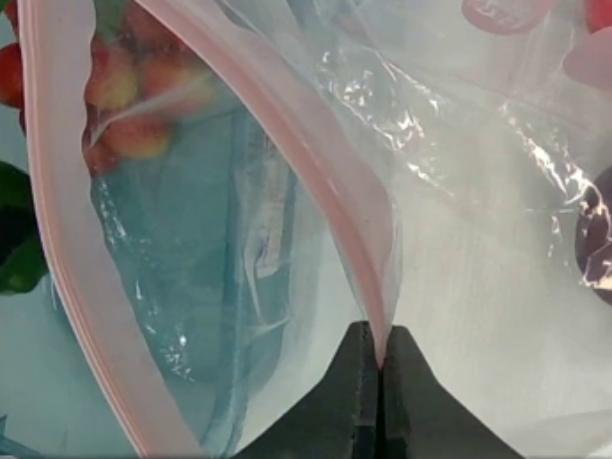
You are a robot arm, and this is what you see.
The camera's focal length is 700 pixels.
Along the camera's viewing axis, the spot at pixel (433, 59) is 34 cm out.
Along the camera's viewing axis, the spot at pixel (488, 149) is 33 cm out.
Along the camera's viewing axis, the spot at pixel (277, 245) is 39 cm out.
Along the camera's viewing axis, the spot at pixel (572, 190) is 31 cm out.
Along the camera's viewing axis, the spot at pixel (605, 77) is 30 cm out.
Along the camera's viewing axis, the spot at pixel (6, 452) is 41 cm out.
